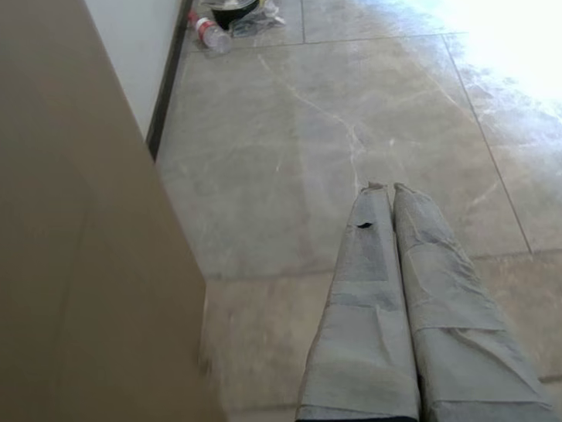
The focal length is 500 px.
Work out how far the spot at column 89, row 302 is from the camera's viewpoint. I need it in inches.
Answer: 16.1
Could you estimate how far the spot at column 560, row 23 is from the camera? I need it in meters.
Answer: 1.431
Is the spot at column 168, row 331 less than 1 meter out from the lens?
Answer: yes
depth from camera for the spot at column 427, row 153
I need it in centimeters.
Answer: 111.3
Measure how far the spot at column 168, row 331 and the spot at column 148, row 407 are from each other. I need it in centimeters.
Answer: 12.3
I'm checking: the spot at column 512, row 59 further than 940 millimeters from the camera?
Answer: yes
